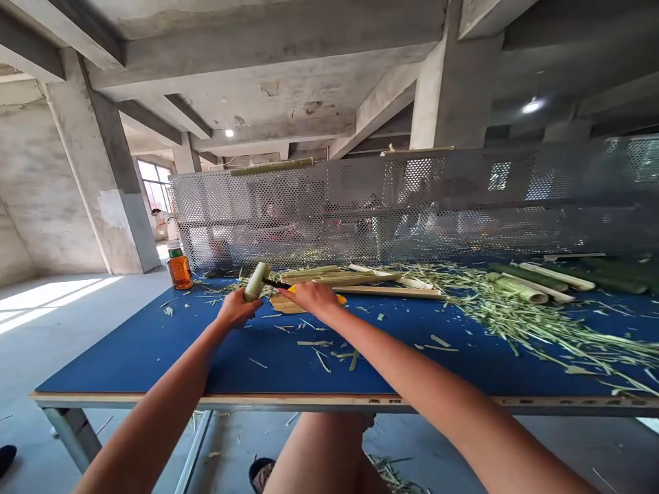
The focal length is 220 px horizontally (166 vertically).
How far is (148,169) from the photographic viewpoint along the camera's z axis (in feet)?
19.717

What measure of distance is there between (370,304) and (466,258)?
667mm

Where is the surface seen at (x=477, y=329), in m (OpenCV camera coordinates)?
(0.266, 0.210, 0.522)

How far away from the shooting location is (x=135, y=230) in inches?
111.12

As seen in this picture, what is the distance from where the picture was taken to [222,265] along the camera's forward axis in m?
0.841

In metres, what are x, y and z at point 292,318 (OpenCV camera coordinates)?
(-0.084, 0.213, 0.488)

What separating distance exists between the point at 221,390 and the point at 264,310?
0.767 feet

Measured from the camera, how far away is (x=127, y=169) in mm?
2426

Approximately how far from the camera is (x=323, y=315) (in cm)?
40.7

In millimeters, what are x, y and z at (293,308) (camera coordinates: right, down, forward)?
(-87, 195, 524)

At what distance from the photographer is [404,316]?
553mm

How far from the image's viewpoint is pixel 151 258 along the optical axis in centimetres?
326.8

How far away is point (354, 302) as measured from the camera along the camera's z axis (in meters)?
0.600

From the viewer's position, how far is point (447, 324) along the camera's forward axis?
1.746 feet
